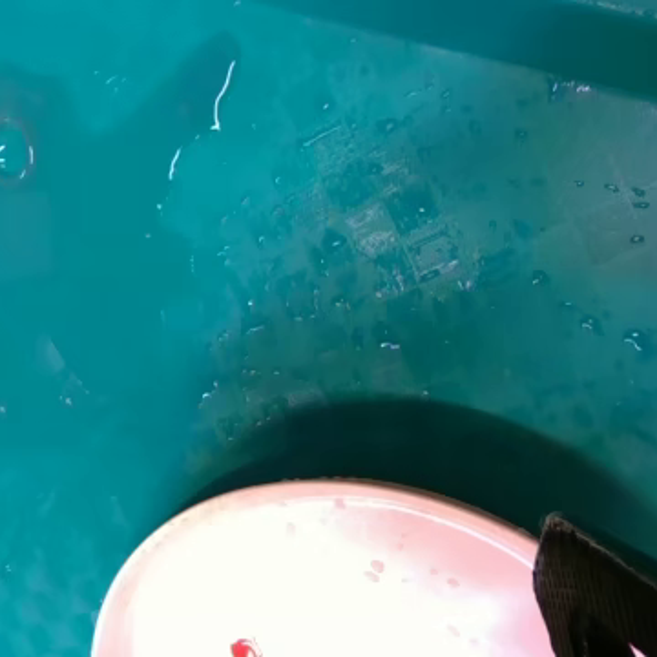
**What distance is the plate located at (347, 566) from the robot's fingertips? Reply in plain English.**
It's 8.7 centimeters.

